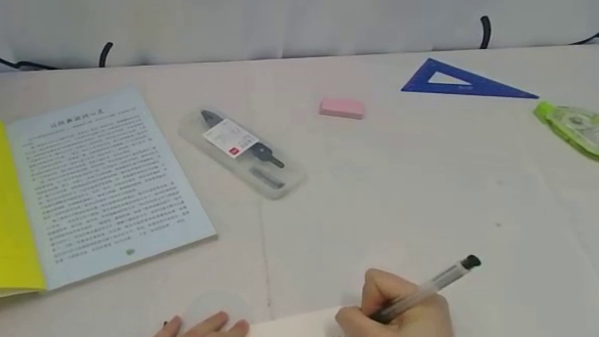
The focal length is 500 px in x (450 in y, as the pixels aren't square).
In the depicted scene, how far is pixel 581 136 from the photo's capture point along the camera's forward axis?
1.852 feet

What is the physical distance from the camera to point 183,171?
486mm

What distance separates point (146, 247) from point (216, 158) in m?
0.127

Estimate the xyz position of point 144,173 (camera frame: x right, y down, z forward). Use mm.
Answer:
(-153, 4, 478)

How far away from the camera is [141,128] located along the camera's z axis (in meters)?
0.511

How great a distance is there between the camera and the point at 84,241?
1.378ft

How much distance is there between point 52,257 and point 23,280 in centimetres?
3.9

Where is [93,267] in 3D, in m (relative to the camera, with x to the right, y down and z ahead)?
(-0.178, 0.096, 0.407)

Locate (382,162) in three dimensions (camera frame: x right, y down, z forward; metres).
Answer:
(0.079, -0.006, 0.531)

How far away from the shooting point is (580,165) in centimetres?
55.1

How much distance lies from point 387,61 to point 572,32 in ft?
0.658

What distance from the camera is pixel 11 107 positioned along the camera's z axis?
50.5 centimetres

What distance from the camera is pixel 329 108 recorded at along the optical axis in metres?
0.562

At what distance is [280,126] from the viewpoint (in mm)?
542

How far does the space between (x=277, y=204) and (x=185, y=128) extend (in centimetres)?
13.4

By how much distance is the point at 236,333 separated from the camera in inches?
15.01
